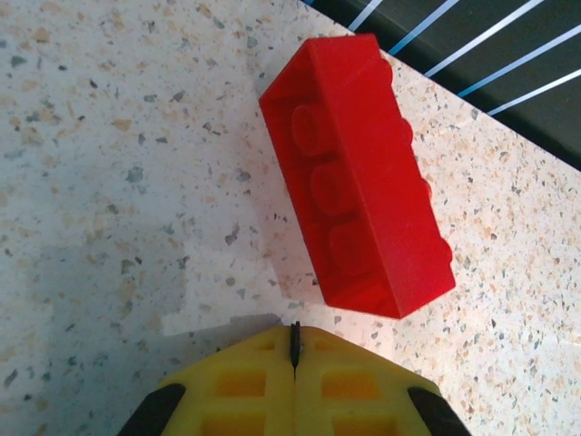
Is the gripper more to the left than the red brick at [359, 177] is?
yes
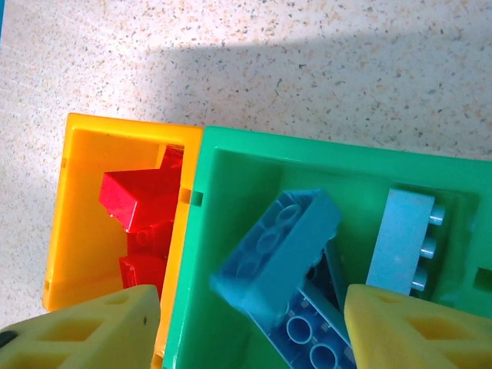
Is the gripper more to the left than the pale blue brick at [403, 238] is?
yes
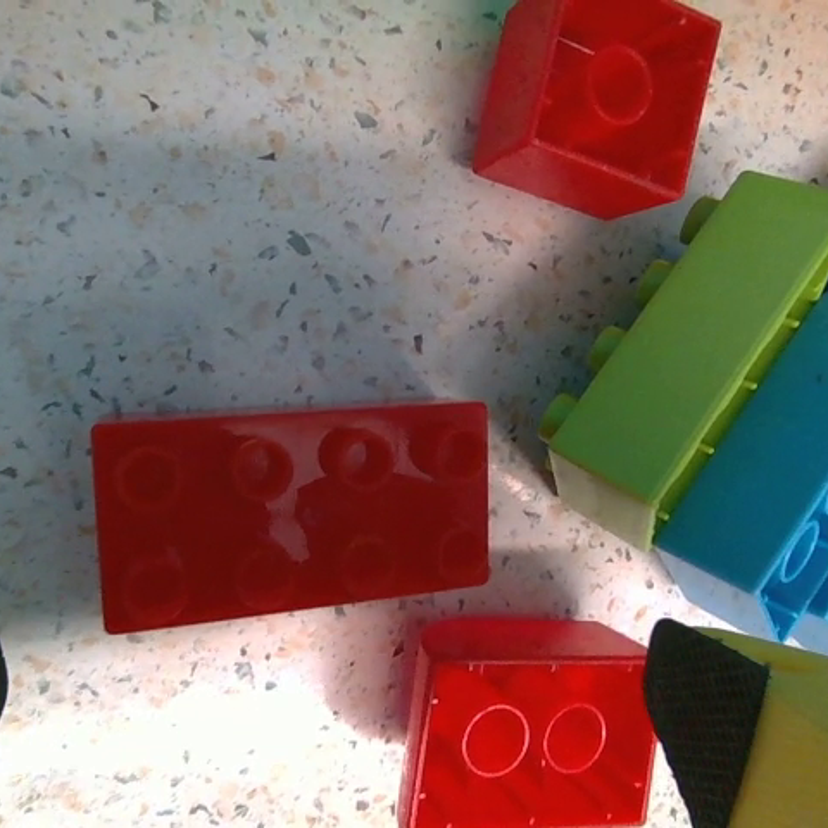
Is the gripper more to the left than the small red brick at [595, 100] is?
yes
